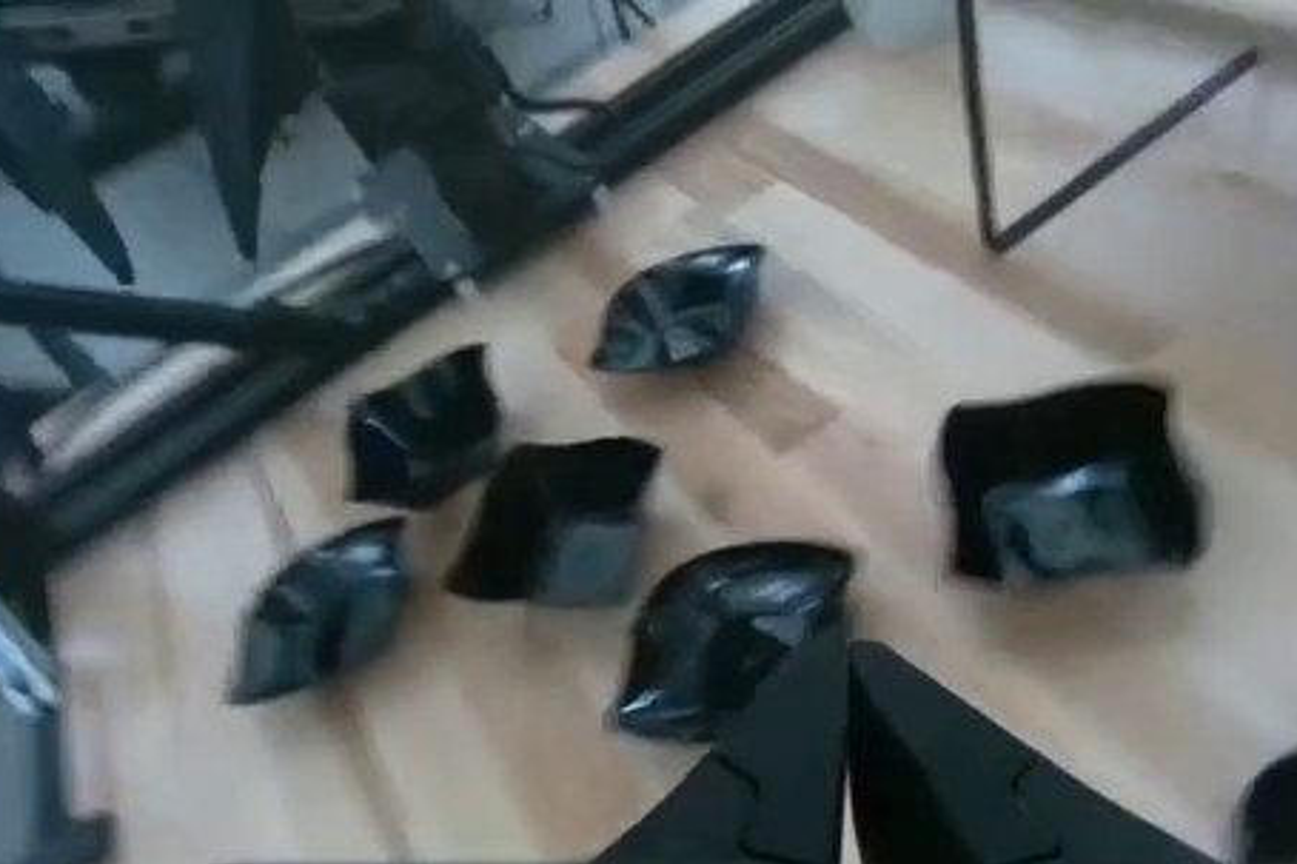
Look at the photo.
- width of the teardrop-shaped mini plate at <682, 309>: 8.4 cm.
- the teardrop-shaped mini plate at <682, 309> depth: 47.9 cm.
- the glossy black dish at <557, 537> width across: 7.8 cm.
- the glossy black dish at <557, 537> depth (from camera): 42.4 cm.
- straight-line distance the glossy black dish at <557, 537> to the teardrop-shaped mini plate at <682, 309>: 13.9 cm.
